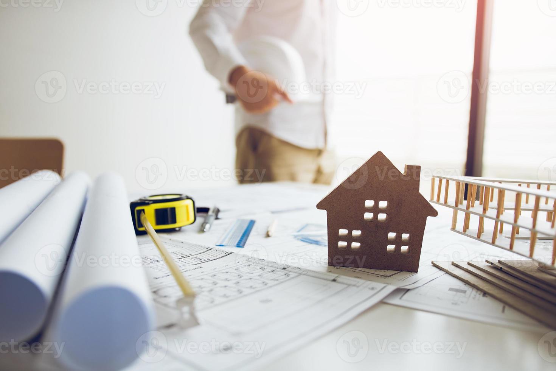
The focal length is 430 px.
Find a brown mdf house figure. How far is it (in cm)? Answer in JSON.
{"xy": [377, 217], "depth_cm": 37.0}
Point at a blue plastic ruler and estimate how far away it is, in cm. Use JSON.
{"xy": [236, 233], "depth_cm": 50.3}
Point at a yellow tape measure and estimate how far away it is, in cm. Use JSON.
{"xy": [163, 212], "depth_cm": 48.3}
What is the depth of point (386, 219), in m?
0.37
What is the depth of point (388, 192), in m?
0.36
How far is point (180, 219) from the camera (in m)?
0.50
